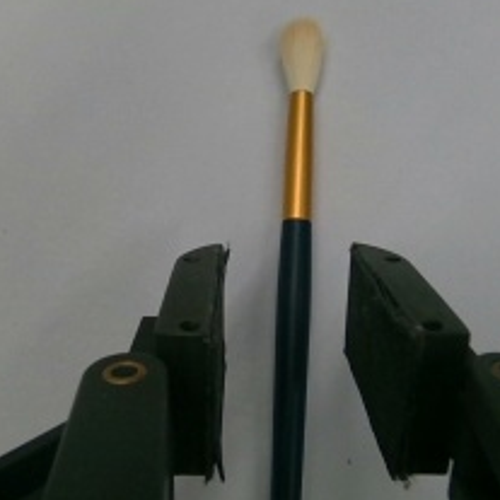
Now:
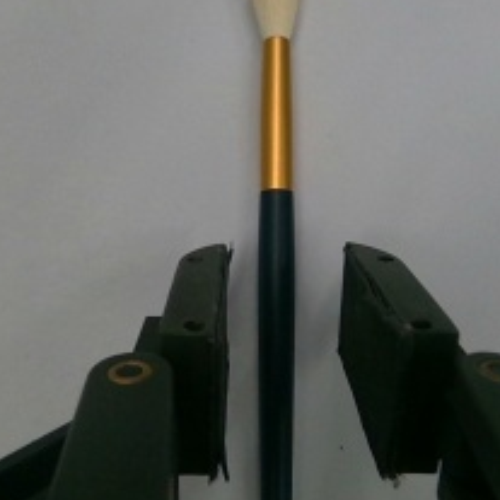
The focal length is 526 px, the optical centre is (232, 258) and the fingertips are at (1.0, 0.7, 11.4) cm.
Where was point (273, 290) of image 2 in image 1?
[291, 311]
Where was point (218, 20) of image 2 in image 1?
[251, 76]
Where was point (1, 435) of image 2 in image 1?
out of view
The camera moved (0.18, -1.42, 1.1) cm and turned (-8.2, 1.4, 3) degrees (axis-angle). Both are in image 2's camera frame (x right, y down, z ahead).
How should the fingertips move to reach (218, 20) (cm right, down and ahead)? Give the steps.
Same point in image 1: (251, 76)
Lens distortion: small
With the camera's turn undone = (251, 76) rotated by (8.2, -1.4, -3) degrees = (227, -14)
Parallax in y = -14 - 20 = -34 px
Pixels from centre = -14 - 258 = -272 px
Depth = (focal length * move down - pixels from centre * move ahead) / parallax = (526 * (-1.42) - (-272) * 1.1) / (-34) = (-746.92 - (-299.2)) / (-34) = -447.72 / (-34) = 13.2 cm
Right of the camera = (x - centre x) * depth / focal length = (218 - 232) * 13.2 / 526 = -0.4 cm
Down from the camera = (y - centre y) * depth / focal length = (20 - 258) * 13.2 / 526 = -6.0 cm
Offset = (right, down, depth) - fingertips = (-0.4, -6.0, 13.2) - (1.0, 0.7, 11.4) = (-1.4, -6.7, 1.8) cm
Is that point where the fingertips would close? no
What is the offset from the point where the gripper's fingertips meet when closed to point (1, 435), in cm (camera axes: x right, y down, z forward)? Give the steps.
Same point in image 1: out of view, so can't triangulate
Depth by eye: about 11.9 cm
Right of the camera = (x - centre x) * depth / focal length = (1 - 232) * 11.9 / 526 = -5.2 cm
Down from the camera = (y - centre y) * depth / focal length = (435 - 258) * 11.9 / 526 = 4.0 cm
Offset = (right, down, depth) - fingertips = (-5.2, 4.0, 11.9) - (1.0, 0.7, 11.4) = (-6.2, 3.3, 0.5) cm
Is that point where the fingertips would close? no
